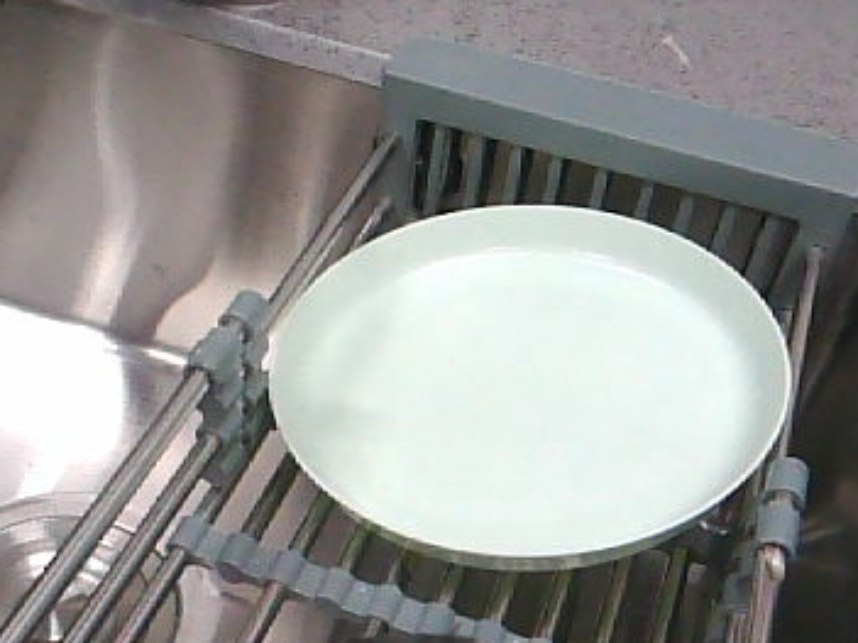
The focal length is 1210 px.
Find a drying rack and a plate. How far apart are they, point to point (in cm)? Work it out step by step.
Drying rack: pixel (499, 138), depth ≈ 47.8 cm
Plate: pixel (521, 387), depth ≈ 43.0 cm
Difference across the image ≈ 10.0 cm
Depth difference = 47.8 − 43.0 = 4.8 cm
Straight-line distance = √(difference across the image² + depth difference²) = √(10.0² + 4.8²) = 11.1 cm
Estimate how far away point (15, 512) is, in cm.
54.3
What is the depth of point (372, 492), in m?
0.39
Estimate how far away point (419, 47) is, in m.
0.49
